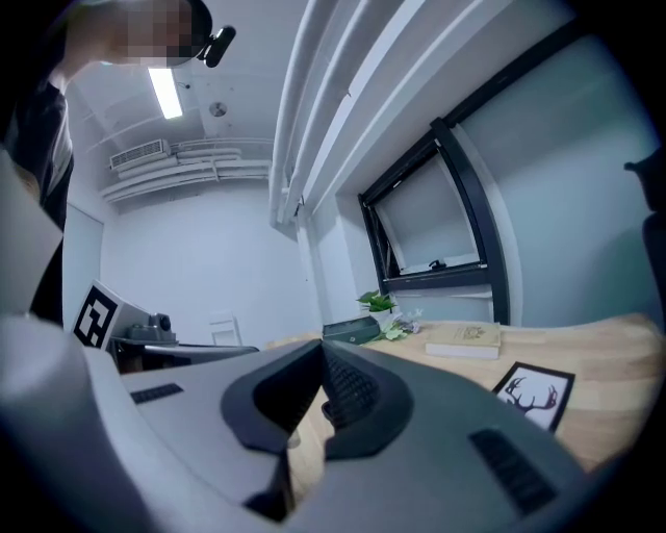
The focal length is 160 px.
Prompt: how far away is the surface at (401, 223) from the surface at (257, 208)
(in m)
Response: Around 2.00 m

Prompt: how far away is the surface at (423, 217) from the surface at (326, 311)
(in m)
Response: Around 1.48 m

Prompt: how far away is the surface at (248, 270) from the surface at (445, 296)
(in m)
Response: Around 2.18 m

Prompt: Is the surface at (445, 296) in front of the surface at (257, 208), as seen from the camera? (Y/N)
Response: Y

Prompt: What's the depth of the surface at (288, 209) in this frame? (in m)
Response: Around 1.89 m

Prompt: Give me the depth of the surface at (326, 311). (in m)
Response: Around 1.93 m

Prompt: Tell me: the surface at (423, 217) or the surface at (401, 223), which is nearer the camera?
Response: The surface at (423, 217)

